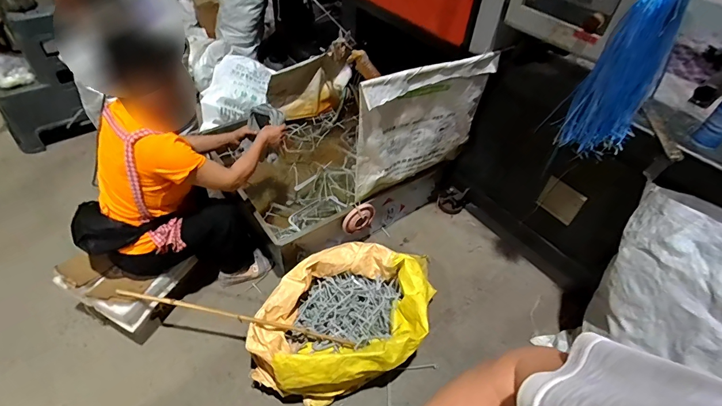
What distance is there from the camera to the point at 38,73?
80.96 inches

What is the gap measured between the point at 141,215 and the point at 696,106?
72.75 inches

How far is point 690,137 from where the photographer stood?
3.675ft

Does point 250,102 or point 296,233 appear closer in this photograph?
point 296,233

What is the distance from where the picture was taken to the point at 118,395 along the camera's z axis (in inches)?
50.98

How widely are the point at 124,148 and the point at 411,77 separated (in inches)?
36.83

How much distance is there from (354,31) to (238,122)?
941 mm

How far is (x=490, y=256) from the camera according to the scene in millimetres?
1812

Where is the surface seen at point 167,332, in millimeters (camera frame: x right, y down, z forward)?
(-765, 512, 1479)

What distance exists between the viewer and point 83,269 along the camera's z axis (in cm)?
134.2

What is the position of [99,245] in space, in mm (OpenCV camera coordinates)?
(-888, 146, 1267)

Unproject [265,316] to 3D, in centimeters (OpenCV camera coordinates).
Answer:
(-34.0, 40.6, 133.2)

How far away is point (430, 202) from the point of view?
2056 millimetres

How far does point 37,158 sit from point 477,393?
2.734 meters

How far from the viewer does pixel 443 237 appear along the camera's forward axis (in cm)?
191.2

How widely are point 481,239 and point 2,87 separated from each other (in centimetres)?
270.5

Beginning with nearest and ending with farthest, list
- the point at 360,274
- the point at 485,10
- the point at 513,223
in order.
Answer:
the point at 485,10 → the point at 360,274 → the point at 513,223

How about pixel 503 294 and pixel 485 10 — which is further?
pixel 503 294

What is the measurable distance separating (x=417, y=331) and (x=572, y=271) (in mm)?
837

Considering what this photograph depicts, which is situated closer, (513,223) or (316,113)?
(513,223)

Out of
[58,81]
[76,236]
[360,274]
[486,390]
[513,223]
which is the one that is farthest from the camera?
[58,81]

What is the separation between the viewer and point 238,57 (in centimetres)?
263.8

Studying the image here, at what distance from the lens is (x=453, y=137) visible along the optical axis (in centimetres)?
168.4
